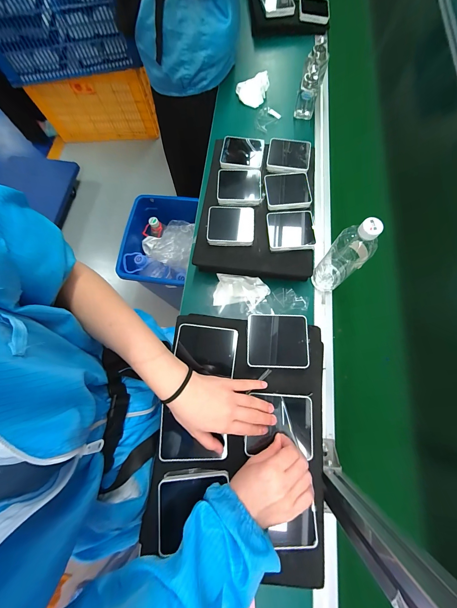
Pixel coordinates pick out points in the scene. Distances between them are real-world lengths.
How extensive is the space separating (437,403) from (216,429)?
111.3 cm

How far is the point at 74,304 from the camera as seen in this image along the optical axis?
0.977 feet

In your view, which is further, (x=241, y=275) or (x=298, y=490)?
(x=241, y=275)

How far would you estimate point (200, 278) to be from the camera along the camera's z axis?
1.924 feet

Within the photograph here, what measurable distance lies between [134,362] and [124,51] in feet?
5.656

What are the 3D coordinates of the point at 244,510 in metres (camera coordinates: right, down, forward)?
(0.020, 0.235, 0.300)

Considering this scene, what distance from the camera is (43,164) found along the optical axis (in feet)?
5.351

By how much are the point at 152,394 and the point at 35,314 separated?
0.736 feet

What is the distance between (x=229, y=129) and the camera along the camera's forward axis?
28.00 inches

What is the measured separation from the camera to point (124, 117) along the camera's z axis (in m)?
1.612

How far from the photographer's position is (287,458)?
0.321 meters

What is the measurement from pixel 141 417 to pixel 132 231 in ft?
2.356

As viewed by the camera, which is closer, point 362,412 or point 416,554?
point 416,554

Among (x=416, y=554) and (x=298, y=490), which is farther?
(x=298, y=490)

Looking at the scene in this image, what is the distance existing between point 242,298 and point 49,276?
1.246ft

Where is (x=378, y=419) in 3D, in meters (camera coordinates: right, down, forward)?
(0.299, 0.226, 0.499)

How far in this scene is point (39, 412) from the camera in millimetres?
206

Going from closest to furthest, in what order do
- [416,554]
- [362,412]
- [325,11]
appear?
1. [416,554]
2. [362,412]
3. [325,11]

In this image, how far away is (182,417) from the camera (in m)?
0.327

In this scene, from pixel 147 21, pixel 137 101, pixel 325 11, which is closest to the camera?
pixel 147 21

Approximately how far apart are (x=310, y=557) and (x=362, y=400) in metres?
0.274

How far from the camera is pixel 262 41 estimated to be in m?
0.805

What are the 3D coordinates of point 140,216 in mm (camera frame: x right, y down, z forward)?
(-318, -323, 903)
